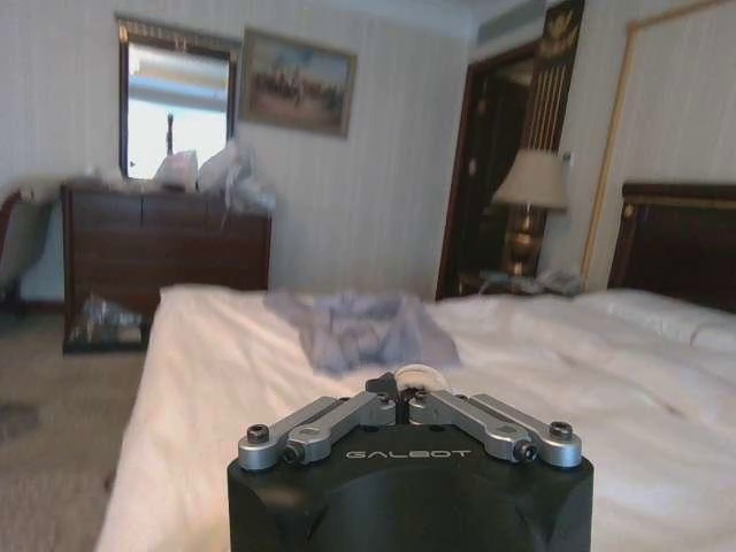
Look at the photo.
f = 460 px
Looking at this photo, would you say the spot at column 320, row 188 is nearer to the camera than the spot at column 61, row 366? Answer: No.
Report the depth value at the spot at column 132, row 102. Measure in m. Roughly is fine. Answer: 2.7
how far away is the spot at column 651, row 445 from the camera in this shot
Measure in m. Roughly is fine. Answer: 0.8
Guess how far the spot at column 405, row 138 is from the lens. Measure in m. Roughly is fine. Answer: 3.5
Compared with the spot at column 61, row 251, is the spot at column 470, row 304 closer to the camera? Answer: Yes.
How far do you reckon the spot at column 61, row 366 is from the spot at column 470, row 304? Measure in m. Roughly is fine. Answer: 1.9
